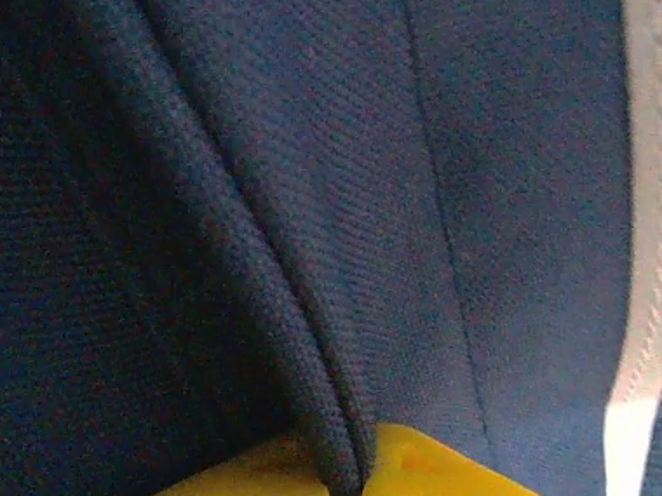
Tell me the distance between point 251,167 and point 138,448. (Unit: cm) No need to be exact. Return JSON.
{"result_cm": 4}

Tell me the distance between point 138,458 and point 405,385. (Unit: cm) No need to be exact. Return JSON.
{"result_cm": 3}

Tell me the distance between point 70,84 and point 180,368. (Unit: cm) No need to be exact. Return JSON.
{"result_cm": 3}

